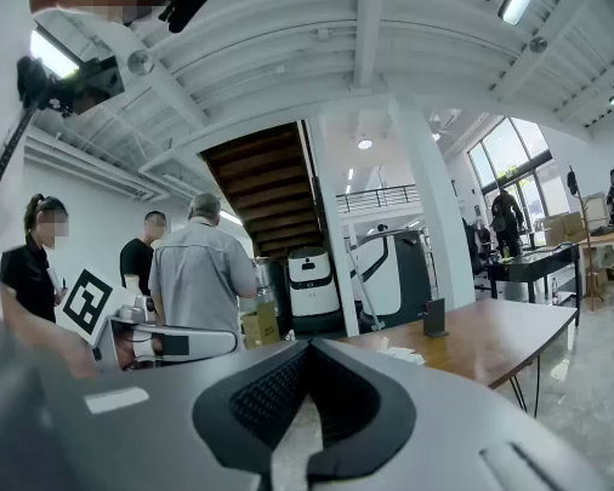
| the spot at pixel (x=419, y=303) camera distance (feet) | 5.0 |
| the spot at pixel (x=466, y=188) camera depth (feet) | 17.0 |
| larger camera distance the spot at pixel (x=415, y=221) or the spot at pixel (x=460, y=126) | spot at pixel (x=415, y=221) |
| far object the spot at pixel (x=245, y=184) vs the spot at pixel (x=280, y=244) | spot at pixel (x=280, y=244) |
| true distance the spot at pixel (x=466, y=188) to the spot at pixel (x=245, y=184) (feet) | 23.7 |
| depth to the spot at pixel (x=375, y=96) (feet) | 4.6 |
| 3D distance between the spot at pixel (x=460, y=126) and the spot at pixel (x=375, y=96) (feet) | 17.5 |
